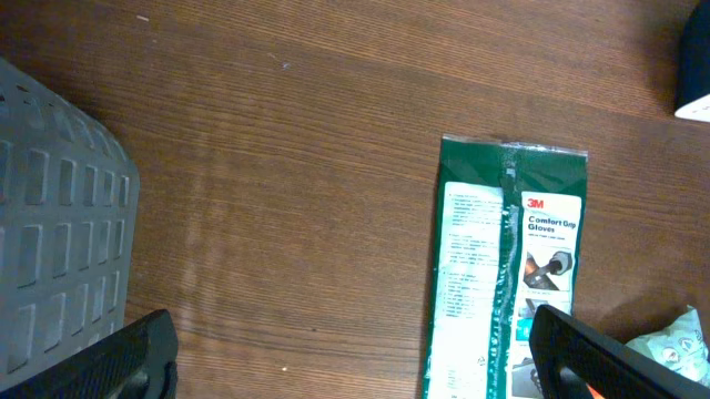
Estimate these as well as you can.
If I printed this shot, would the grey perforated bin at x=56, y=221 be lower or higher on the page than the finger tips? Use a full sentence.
The grey perforated bin at x=56, y=221 is higher in the shot.
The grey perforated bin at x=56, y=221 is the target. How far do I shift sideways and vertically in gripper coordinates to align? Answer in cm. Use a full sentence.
Aligning the claw with the grey perforated bin at x=56, y=221 in gripper coordinates takes 16.0 cm left and 2.2 cm down.
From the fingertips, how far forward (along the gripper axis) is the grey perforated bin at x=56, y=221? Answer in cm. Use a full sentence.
Along the tool axis, the grey perforated bin at x=56, y=221 sits beyond the tool tip by 9.6 cm.
